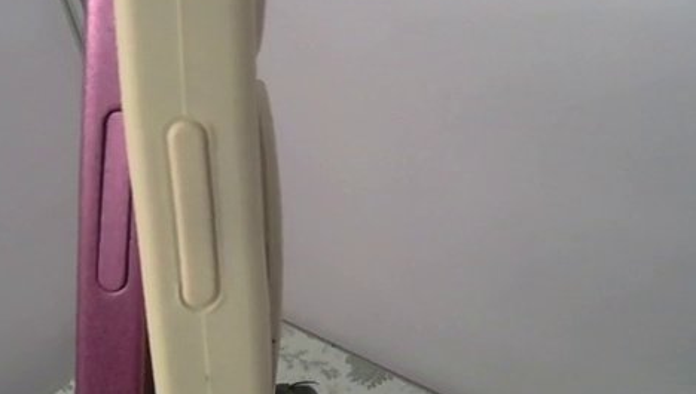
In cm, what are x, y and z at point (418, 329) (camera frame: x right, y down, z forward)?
(6.5, 12.7, 63.3)

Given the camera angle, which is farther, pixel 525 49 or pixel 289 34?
pixel 289 34

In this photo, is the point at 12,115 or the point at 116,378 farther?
the point at 12,115

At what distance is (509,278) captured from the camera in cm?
52.7

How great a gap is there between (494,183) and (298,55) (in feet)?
0.628

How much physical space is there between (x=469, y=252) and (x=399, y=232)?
67 mm

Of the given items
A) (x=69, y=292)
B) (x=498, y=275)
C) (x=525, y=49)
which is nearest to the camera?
(x=525, y=49)

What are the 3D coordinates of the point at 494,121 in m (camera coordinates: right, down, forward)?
(0.097, -0.052, 0.458)

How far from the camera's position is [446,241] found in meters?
0.546

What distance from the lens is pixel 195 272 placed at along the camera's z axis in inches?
2.34

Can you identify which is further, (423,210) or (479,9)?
(423,210)

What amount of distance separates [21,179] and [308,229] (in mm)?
341

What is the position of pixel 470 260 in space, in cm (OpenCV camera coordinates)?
(9.6, 5.2, 54.2)

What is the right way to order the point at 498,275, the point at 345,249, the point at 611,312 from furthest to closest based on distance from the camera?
1. the point at 345,249
2. the point at 498,275
3. the point at 611,312

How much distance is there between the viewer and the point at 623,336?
19.20 inches

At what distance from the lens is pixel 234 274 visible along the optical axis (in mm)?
61

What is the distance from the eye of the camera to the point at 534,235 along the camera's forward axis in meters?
0.488

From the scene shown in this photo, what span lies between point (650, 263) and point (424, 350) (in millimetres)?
255

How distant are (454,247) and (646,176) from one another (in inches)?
6.60

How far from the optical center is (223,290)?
0.061 m

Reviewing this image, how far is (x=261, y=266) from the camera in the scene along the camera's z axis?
0.062 meters

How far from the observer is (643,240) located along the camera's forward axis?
1.439 ft

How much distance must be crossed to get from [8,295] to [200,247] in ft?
2.505
